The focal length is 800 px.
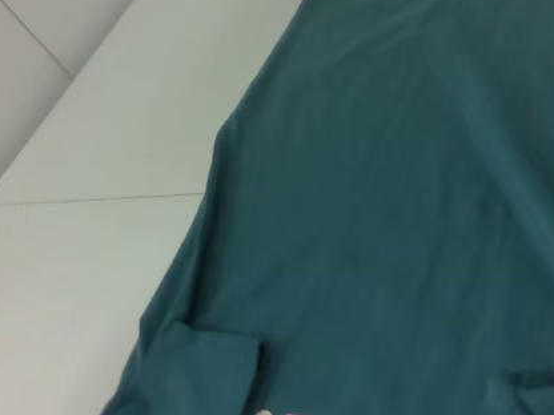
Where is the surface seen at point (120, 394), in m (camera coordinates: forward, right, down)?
(0.526, -0.101, 0.121)

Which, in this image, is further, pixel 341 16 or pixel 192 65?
pixel 192 65

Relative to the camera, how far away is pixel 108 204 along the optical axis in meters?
0.736

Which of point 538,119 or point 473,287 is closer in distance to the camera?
point 473,287

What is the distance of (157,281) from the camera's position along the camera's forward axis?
0.613 m

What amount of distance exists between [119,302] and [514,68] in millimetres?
335

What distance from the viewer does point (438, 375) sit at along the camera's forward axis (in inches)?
16.00

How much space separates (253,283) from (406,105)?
0.169m

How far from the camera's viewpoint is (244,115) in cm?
68.9

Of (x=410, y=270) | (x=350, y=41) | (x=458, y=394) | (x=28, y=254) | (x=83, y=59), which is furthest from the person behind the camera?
(x=83, y=59)

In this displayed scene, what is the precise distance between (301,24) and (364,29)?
85 millimetres

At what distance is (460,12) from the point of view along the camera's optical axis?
61.3cm

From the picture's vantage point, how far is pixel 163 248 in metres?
0.639

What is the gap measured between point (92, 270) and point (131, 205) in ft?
0.233

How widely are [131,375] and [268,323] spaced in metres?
0.102

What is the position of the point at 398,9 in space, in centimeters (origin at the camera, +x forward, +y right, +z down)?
(66.6, 10.0, -16.3)

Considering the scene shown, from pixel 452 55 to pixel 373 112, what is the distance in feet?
0.224

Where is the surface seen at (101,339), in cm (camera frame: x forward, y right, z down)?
(60.2, -13.0, 9.9)

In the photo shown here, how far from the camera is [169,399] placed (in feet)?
1.632

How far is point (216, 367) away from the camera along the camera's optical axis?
48.9 cm

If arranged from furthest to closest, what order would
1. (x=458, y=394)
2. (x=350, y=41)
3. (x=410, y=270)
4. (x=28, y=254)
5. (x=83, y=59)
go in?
(x=83, y=59), (x=28, y=254), (x=350, y=41), (x=410, y=270), (x=458, y=394)

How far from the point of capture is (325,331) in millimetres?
471

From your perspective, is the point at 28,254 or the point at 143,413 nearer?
the point at 143,413
